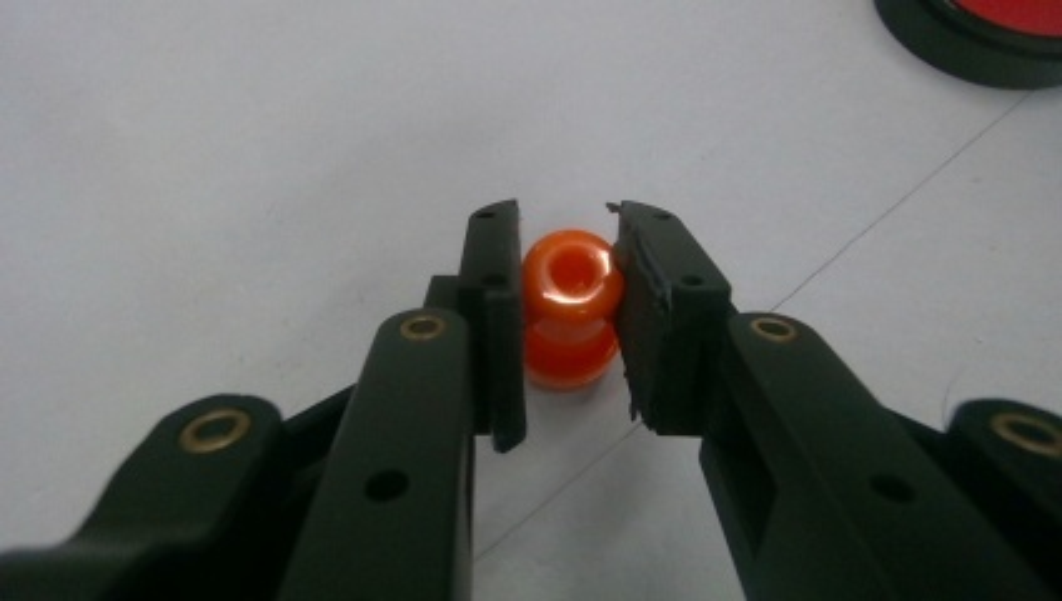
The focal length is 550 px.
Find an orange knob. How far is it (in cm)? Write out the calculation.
Position in the image: (572, 279)
Endpoints: (573, 231), (573, 386)
Span in pixels = 386 - 231 = 155 px
Physical span ≈ 3.1 cm
Depth = focal length × physical span / span in pixels = 550 × 3.1 / 155 = 11.0 cm
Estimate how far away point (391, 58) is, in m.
0.156
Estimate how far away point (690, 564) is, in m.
0.107
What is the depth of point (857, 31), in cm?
16.1
